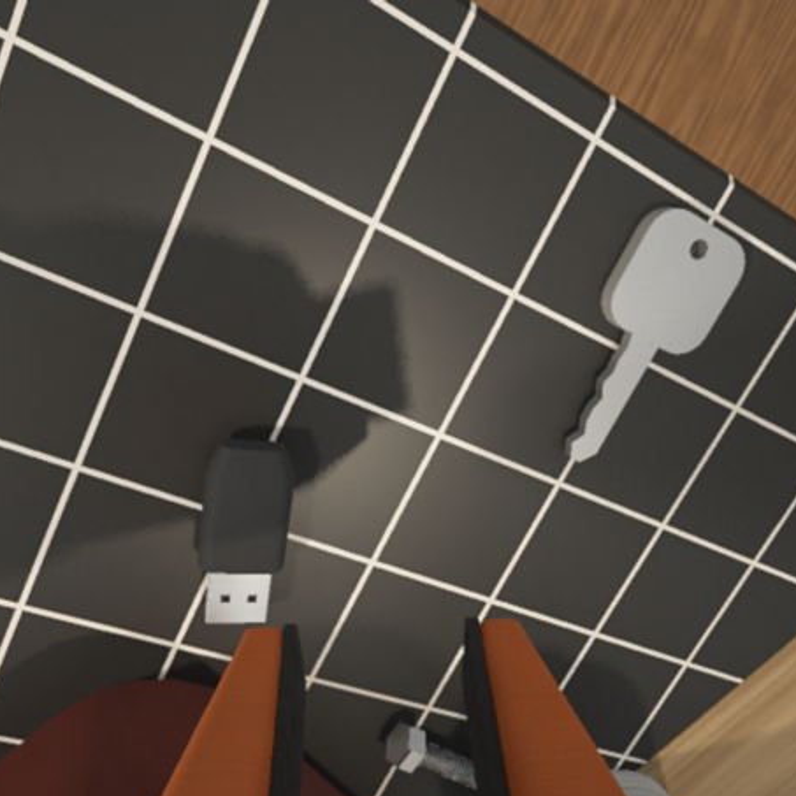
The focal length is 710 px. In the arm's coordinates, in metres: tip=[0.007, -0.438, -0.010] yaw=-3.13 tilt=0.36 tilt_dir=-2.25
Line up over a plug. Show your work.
Plug: at (245, 526)
Going straight down, the gripper lands at: (320, 496)
Gap right in the image ≈ -0.015 m
Gap up in the image ≈ 0.000 m
Image right, in the arm's axes = (cos(yaw), sin(yaw)) = (cos(-3.13), sin(-3.13)) = (-1.000, -0.012)
Image up, in the arm's axes = (-sin(yaw), cos(yaw)) = (0.012, -1.000)
Move = gap right * image right + gap up * image up = -0.015 * (-1.000, -0.012) + 0.000 * (0.012, -1.000) = (0.015, 0.000) m
New position = tip + move = (0.007, -0.438) + (0.015, 0.000) = (0.022, -0.438) m
Length of the move = sqrt(0.015^2 + 0.000^2) = 0.015 m
Lined up before moving (within 0.02 m)? 0.015 < 0.02, so yes
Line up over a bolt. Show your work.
Bolt: at (426, 754)
Going straight down, the gripper lands at: (320, 496)
Gap right in the image ≈ 0.019 m
Gap up in the image ≈ -0.067 m
Image right, in the arm's axes = (cos(yaw), sin(yaw)) = (cos(-3.13), sin(-3.13)) = (-1.000, -0.012)
Image up, in the arm's axes = (-sin(yaw), cos(yaw)) = (0.012, -1.000)
Move = gap right * image right + gap up * image up = 0.019 * (-1.000, -0.012) + (-0.067) * (0.012, -1.000) = (-0.020, 0.067) m
New position = tip + move = (0.007, -0.438) + (-0.020, 0.067) = (-0.013, -0.371) m
Length of the move = sqrt((-0.020)^2 + 0.067^2) = 0.070 m
Lined up before moving (within 0.02 m)? 0.070 >= 0.02, so no
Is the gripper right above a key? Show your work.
Key: at (658, 308)
Going straight down, the gripper lands at: (320, 496)
Gap right in the image ≈ 0.071 m
Gap up in the image ≈ 0.032 m
Image right, in the arm's axes = (cos(yaw), sin(yaw)) = (cos(-3.13), sin(-3.13)) = (-1.000, -0.012)
Image up, in the arm's axes = (-sin(yaw), cos(yaw)) = (0.012, -1.000)
Move = gap right * image right + gap up * image up = 0.071 * (-1.000, -0.012) + 0.032 * (0.012, -1.000) = (-0.071, -0.033) m
New position = tip + move = (0.007, -0.438) + (-0.071, -0.033) = (-0.064, -0.471) m
Length of the move = sqrt((-0.071)^2 + (-0.033)^2) = 0.078 m
Lined up (within 0.02 m)? 0.078 >= 0.02, so no
